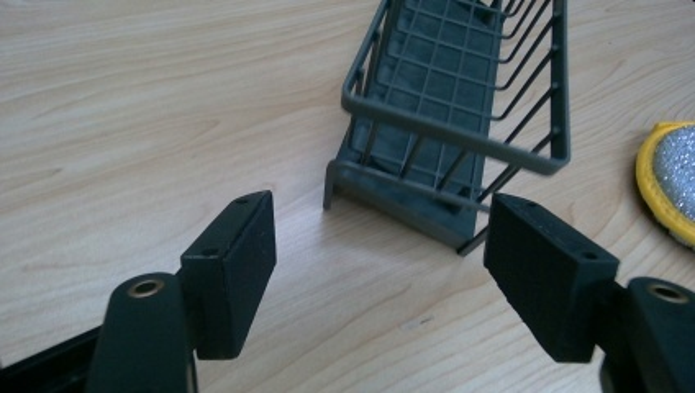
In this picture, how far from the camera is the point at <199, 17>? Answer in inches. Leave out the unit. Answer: 11.5
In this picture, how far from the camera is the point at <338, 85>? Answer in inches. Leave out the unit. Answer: 10.9
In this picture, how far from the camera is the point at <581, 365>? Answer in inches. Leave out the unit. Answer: 7.9
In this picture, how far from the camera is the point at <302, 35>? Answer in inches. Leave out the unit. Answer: 11.7
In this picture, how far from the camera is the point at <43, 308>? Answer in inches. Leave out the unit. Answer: 7.2
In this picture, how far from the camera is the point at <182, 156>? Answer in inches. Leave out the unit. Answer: 9.2
